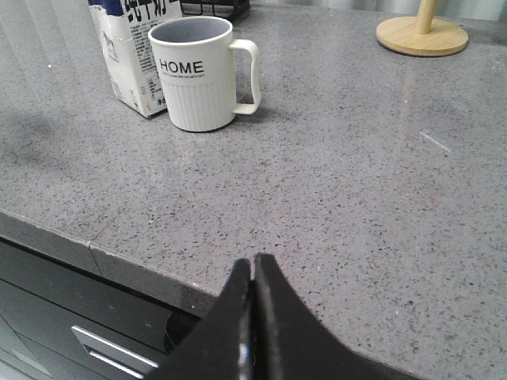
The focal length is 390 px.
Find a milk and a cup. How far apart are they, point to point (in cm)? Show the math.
Milk: pixel (127, 55), depth ≈ 39.3 cm
Cup: pixel (199, 75), depth ≈ 37.1 cm
Offset in the image plane ≈ 7.8 cm
Depth offset = 39.3 - 37.1 = 2.2 cm
Straight-line distance = √(offset in the image plane² + depth offset²) = √(7.8² + 2.2²) = 8.1 cm
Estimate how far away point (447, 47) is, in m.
0.533
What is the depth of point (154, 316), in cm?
35.0
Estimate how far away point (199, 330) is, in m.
0.076
